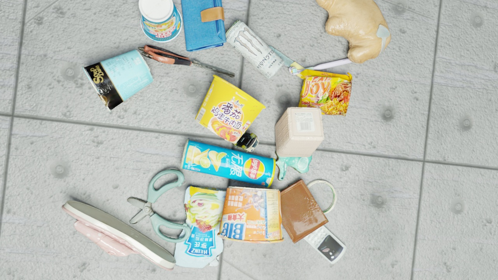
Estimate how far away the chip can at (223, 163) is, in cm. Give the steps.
Opposite edges: (183, 153), (274, 173)
Actual size across the line of sight ~ 21.7 cm
Apparent size = sqrt((274 - 183)**2 + (173 - 153)**2) = 93 px
Focal length ~ 360 px
Distance from the camera = focal length * actual size / apparent size = 360 * 21.7 / 93 = 84.0 cm
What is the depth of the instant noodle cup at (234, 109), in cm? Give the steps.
Opposite edges: (213, 76), (265, 107)
Actual size across the line of sight ~ 13.6 cm
Apparent size = sqrt((265 - 213)**2 + (107 - 76)**2) = 61 px
Distance from the camera = focal length * actual size / apparent size = 360 * 13.6 / 61 = 80.3 cm
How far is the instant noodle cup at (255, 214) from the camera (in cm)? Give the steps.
Opposite edges: (222, 215), (281, 214)
Actual size across the line of sight ~ 13.3 cm
Apparent size = sqrt((281 - 222)**2 + (215 - 214)**2) = 59 px
Distance from the camera = focal length * actual size / apparent size = 360 * 13.3 / 59 = 81.2 cm
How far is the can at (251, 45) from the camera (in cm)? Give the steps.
Opposite edges: (229, 27), (277, 71)
Actual size across the line of sight ~ 15.2 cm
Apparent size = sqrt((277 - 229)**2 + (71 - 27)**2) = 65 px
Distance from the camera = focal length * actual size / apparent size = 360 * 15.2 / 65 = 84.2 cm
